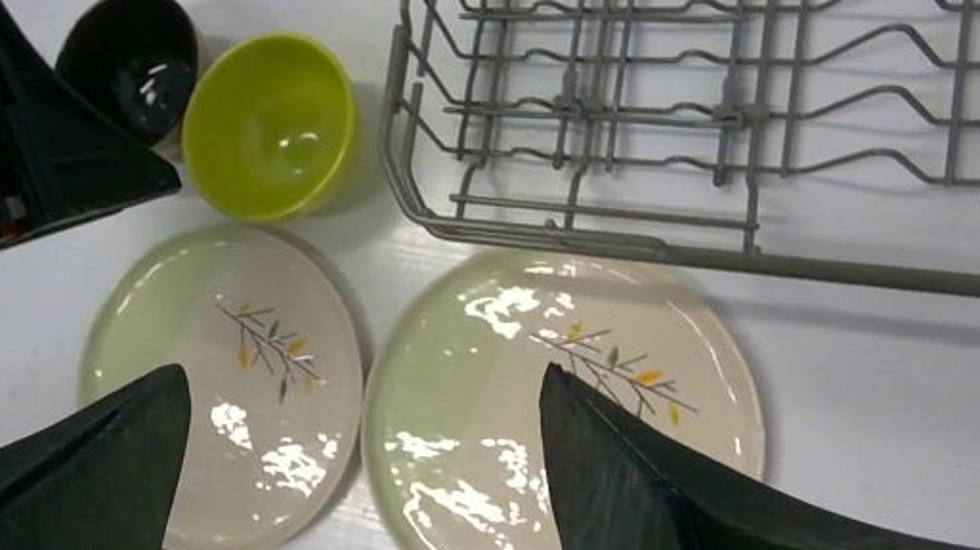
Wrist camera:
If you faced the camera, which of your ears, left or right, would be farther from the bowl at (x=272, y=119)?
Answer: Left.
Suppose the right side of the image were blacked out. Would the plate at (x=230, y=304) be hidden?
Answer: No.
